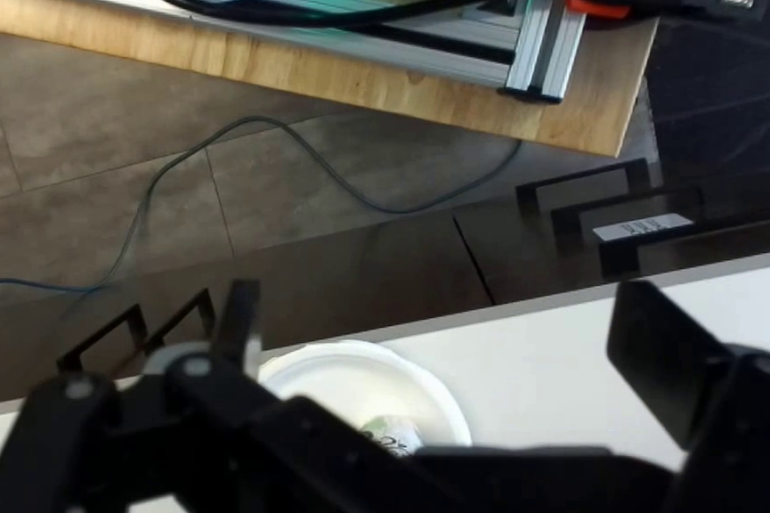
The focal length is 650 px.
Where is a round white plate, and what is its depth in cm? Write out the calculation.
Position in the image: (353, 381)
Endpoints: (292, 352), (471, 440)
Size in pixels = sqrt((471 - 292)^2 + (440 - 352)^2) = 199 px
Actual size: about 17.1 cm
Distance from the camera = focal length * actual size / size in pixels = 650 * 17.1 / 199 = 55.9 cm
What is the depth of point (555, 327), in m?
0.550
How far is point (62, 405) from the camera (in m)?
0.103
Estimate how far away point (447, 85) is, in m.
0.467
